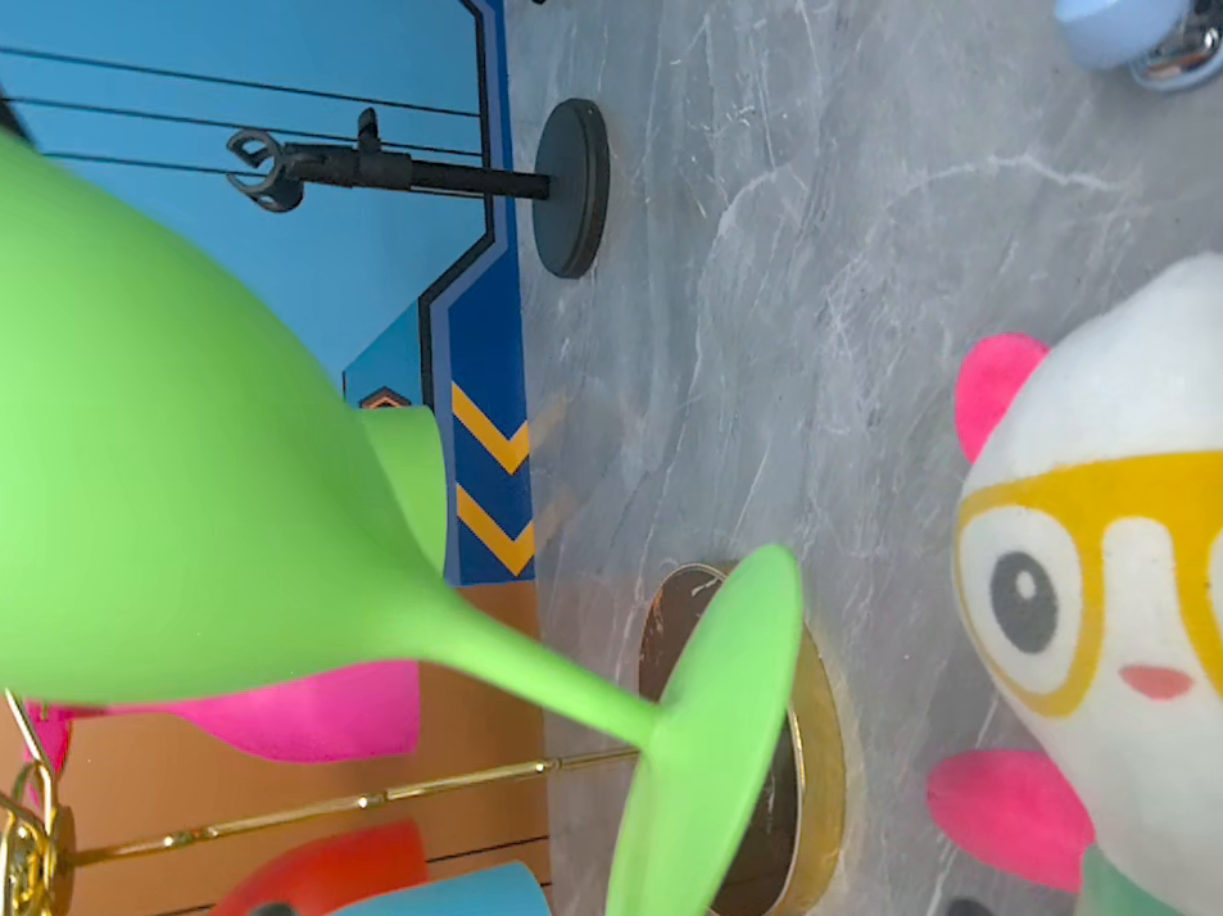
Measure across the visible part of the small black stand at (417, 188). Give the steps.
Physical size ≈ 22.8 cm
Edge pixels: (236, 188), (607, 188)
Size in the image = 607 − 236 = 371 px
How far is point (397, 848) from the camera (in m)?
0.419
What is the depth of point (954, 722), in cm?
29.4
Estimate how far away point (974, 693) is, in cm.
28.6
